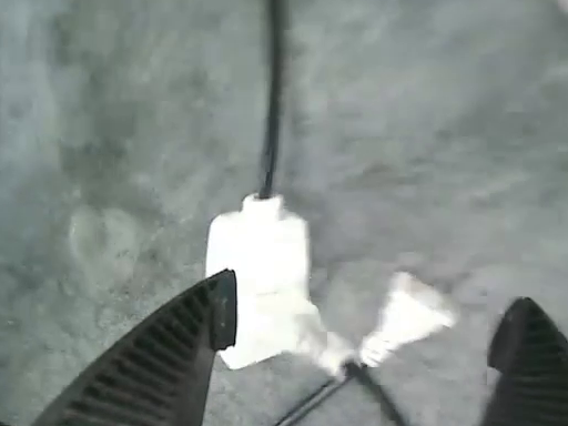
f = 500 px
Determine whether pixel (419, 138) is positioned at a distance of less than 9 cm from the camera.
nope

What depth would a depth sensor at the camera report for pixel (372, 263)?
around 17.6 cm

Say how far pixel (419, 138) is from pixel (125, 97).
around 9.1 cm

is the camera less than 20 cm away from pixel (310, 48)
yep

